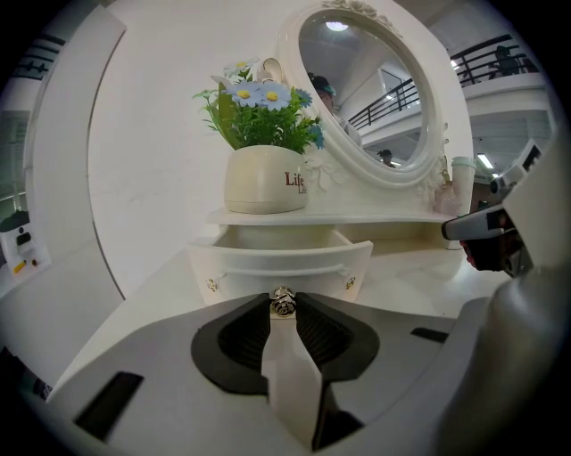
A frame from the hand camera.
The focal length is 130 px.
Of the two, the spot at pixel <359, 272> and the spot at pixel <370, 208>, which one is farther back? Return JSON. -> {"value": "spot at pixel <370, 208>"}
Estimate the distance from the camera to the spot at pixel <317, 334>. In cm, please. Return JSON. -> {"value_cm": 7.5}
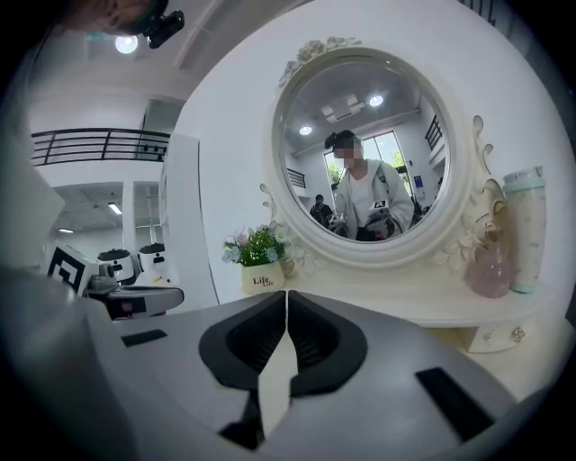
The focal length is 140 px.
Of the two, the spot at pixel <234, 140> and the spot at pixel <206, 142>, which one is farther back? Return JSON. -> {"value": "spot at pixel <206, 142>"}
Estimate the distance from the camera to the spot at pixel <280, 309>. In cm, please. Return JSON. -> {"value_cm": 9.5}
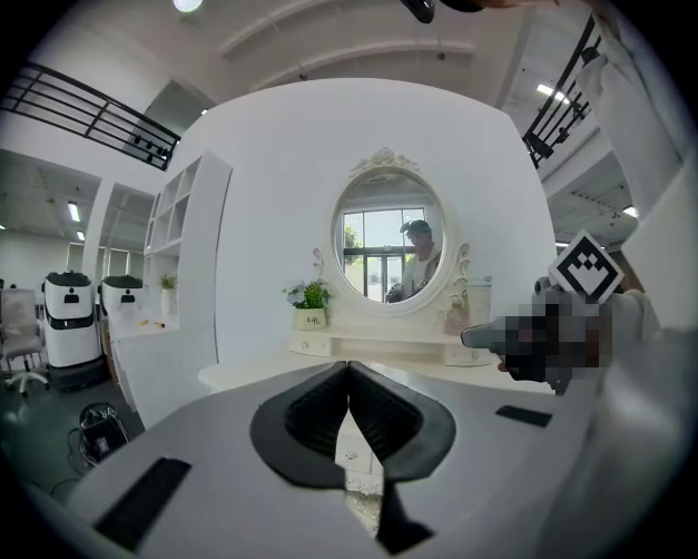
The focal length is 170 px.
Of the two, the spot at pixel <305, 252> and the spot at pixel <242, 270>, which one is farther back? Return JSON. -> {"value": "spot at pixel <242, 270>"}
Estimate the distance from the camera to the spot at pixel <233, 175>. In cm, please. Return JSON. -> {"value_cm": 94.9}
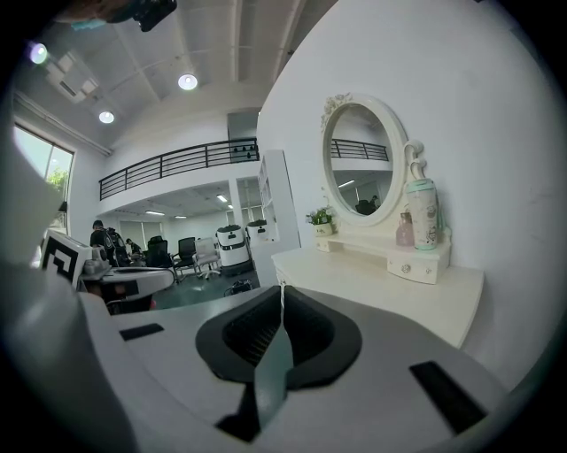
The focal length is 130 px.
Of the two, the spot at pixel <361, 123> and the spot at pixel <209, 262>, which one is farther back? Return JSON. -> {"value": "spot at pixel <209, 262>"}
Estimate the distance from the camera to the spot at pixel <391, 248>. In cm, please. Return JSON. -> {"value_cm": 36.9}
